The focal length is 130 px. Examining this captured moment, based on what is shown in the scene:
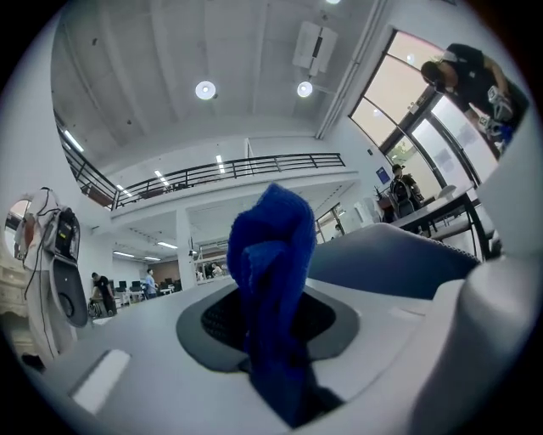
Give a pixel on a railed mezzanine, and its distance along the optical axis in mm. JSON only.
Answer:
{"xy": [255, 165], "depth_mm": 3731}

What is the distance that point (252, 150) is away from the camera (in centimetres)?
398.7

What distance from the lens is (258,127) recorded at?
163.73 inches

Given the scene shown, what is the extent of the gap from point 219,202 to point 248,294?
3.059 m

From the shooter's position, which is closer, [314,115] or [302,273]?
[302,273]

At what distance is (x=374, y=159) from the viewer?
307.6 centimetres

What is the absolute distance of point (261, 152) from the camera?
4.003m

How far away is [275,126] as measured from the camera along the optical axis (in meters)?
4.321

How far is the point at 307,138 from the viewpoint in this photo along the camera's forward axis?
457.3 cm

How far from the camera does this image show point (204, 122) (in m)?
3.812

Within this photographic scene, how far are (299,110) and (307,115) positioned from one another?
528mm

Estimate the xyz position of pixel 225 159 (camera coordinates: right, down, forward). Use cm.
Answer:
(-199.7, -263.9, 549.3)

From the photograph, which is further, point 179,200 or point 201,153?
point 201,153

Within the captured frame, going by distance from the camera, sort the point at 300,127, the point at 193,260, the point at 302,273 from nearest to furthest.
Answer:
the point at 302,273 < the point at 193,260 < the point at 300,127

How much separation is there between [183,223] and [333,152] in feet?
18.476

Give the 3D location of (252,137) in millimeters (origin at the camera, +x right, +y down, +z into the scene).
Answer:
(-558, -2785, 4078)

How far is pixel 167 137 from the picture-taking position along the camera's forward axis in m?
3.440

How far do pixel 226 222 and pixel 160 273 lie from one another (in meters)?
5.011
